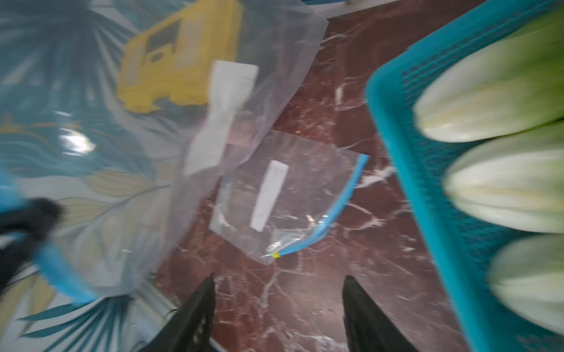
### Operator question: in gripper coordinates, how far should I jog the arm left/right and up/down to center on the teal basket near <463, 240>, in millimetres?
251 millimetres to the right, then 108 millimetres down.

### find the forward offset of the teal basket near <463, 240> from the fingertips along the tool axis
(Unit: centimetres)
About 14.2 centimetres.

